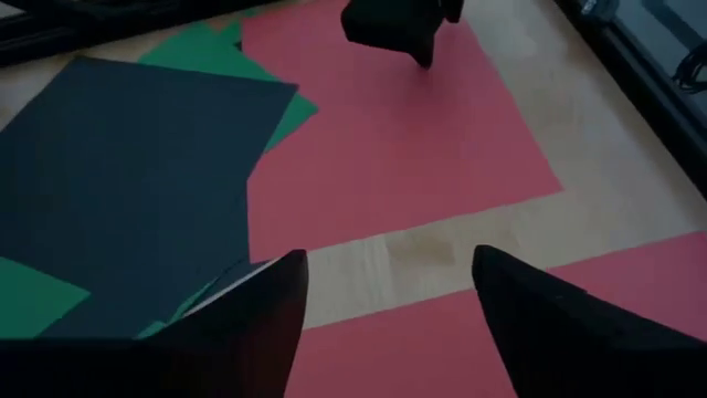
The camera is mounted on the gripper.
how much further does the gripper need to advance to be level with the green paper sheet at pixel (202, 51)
33.1 centimetres.

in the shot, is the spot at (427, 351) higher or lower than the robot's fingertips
Lower.

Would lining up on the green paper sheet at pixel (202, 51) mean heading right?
No.

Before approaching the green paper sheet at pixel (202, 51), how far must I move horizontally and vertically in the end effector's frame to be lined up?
17.9 centimetres to the left; 7.2 centimetres up.

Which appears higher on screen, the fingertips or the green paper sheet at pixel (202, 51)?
The green paper sheet at pixel (202, 51).

